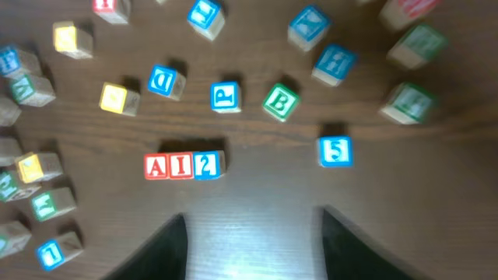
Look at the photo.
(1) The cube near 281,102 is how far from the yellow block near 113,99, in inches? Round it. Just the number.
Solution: 8
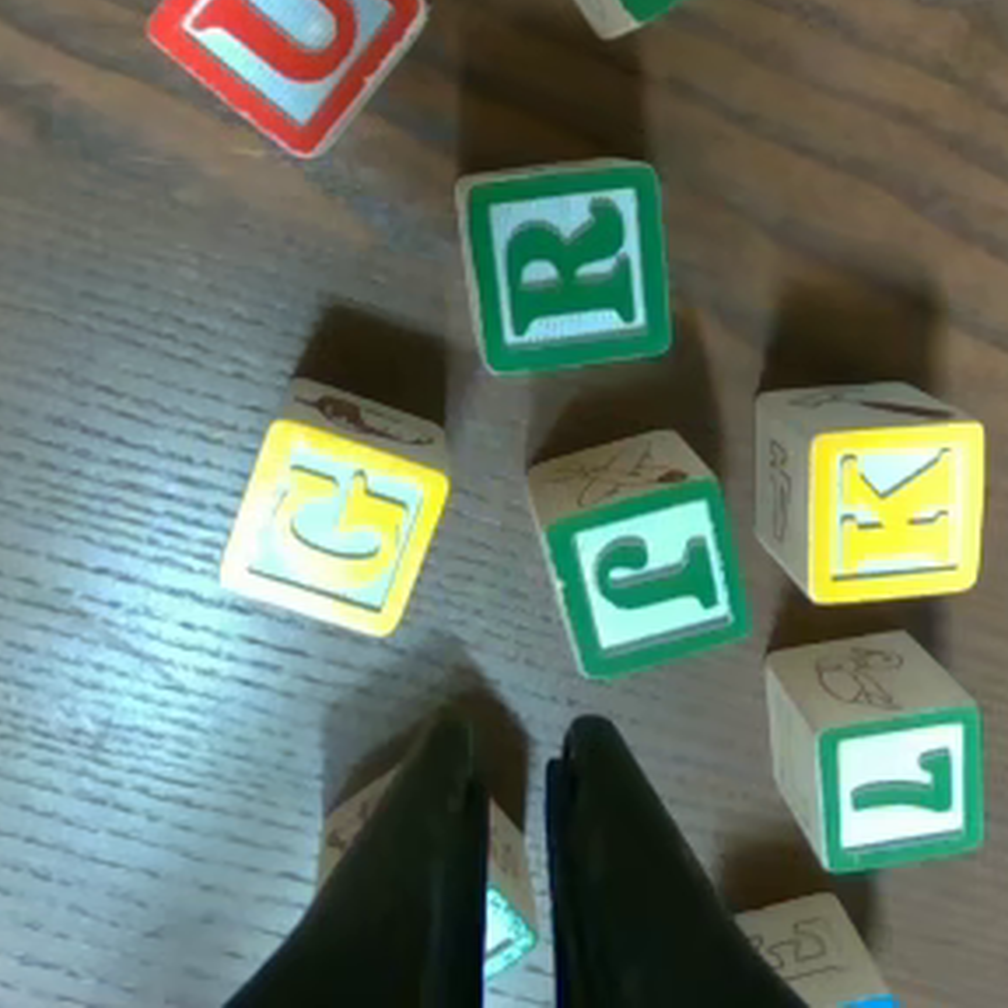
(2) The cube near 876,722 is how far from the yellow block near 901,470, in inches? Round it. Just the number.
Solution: 2
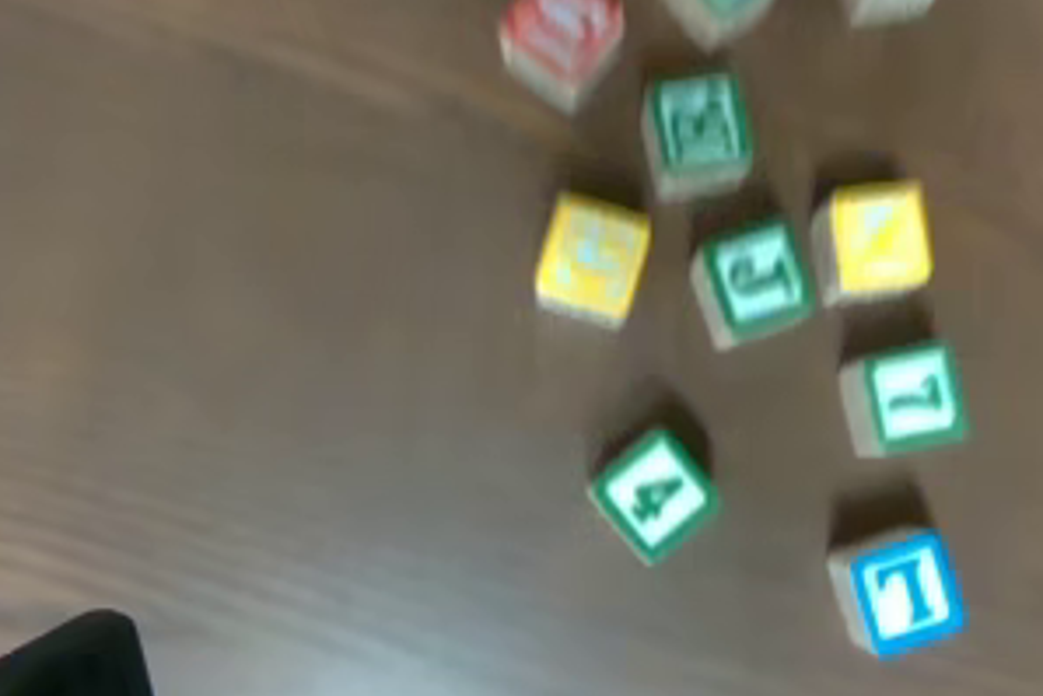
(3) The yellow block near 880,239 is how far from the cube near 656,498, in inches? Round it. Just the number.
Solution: 4
